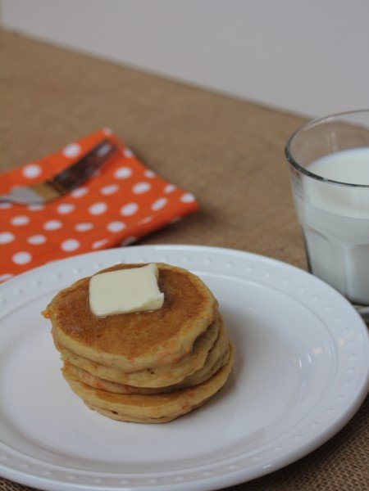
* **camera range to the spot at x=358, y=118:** 79.1 centimeters
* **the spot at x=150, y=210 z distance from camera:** 87.9 centimeters
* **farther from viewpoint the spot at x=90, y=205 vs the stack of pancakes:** the spot at x=90, y=205
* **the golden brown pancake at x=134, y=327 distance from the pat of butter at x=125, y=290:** 2.7 centimeters
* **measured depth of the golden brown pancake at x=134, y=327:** 63.0 centimeters
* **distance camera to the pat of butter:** 64.9 centimeters
